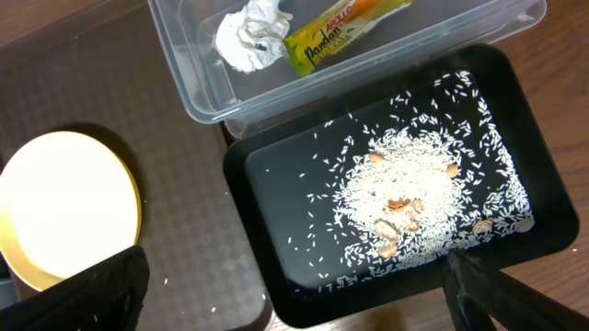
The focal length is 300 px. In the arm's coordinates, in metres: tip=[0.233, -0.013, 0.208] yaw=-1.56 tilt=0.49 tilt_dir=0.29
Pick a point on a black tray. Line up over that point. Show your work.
Black tray: pixel (267, 238)
Going straight down, the gripper lands at: (322, 205)
Offset right in the image ≈ -0.057 m
Offset up in the image ≈ -0.035 m
Image right, in the arm's axes = (cos(yaw), sin(yaw)) = (cos(-1.56), sin(-1.56)) = (0.011, -1.000)
Image up, in the arm's axes = (-sin(yaw), cos(yaw)) = (1.000, 0.011)
Move = offset right × image right + offset up × image up = -0.057 × (0.011, -1.000) + (-0.035) × (1.000, 0.011) = (-0.036, 0.057) m
Target = tip + move = (0.233, -0.013) + (-0.036, 0.057) = (0.197, 0.044) m
Length of the move = √((-0.036)² + 0.057²) = 0.067 m
Already lined up (within 0.02 m)? 0.067 ≥ 0.02, so no
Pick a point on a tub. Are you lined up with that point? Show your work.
Tub: pixel (193, 83)
Going straight down, the gripper lands at: (322, 205)
Offset right in the image ≈ -0.099 m
Offset up in the image ≈ 0.104 m
Image right, in the arm's axes = (cos(yaw), sin(yaw)) = (cos(-1.56), sin(-1.56)) = (0.011, -1.000)
Image up, in the arm's axes = (-sin(yaw), cos(yaw)) = (1.000, 0.011)
Move = offset right × image right + offset up × image up = -0.099 × (0.011, -1.000) + 0.104 × (1.000, 0.011) = (0.103, 0.100) m
Target = tip + move = (0.233, -0.013) + (0.103, 0.100) = (0.336, 0.087) m
Length of the move = √(0.103² + 0.100²) = 0.144 m
Lined up (within 0.02 m)? 0.144 ≥ 0.02, so no
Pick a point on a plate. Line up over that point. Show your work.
Plate: pixel (64, 207)
Going straight down, the gripper lands at: (322, 205)
Offset right in the image ≈ -0.306 m
Offset up in the image ≈ -0.010 m
Image right, in the arm's axes = (cos(yaw), sin(yaw)) = (cos(-1.56), sin(-1.56)) = (0.011, -1.000)
Image up, in the arm's axes = (-sin(yaw), cos(yaw)) = (1.000, 0.011)
Move = offset right × image right + offset up × image up = -0.306 × (0.011, -1.000) + (-0.010) × (1.000, 0.011) = (-0.013, 0.306) m
Target = tip + move = (0.233, -0.013) + (-0.013, 0.306) = (0.220, 0.293) m
Length of the move = √((-0.013)² + 0.306²) = 0.306 m
Already lined up (within 0.02 m)? 0.306 ≥ 0.02, so no
